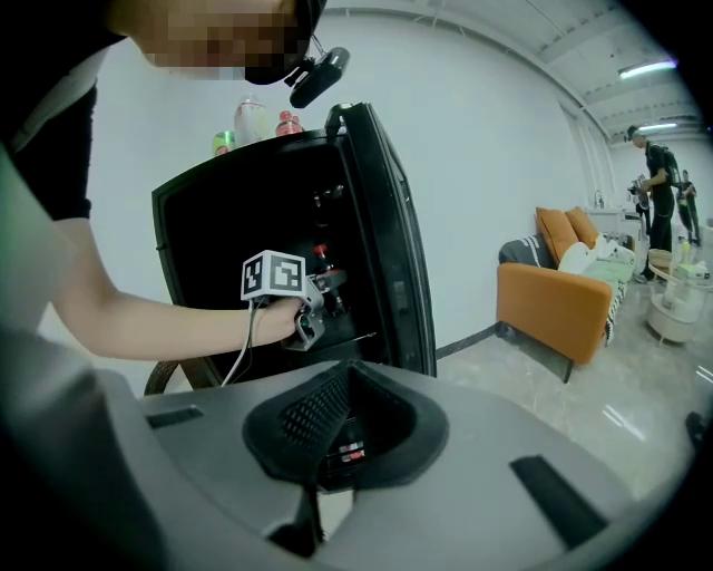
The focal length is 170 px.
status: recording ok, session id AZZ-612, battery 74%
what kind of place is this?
a white-walled indoor room with a shiny floor
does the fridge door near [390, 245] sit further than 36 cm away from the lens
No.
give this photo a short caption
reaching into a small black fridge
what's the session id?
AZZ-612
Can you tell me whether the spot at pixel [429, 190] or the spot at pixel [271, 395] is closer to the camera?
The spot at pixel [271, 395].
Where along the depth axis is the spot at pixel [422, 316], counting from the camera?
23.1 cm.
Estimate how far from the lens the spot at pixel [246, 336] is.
19.7 cm.
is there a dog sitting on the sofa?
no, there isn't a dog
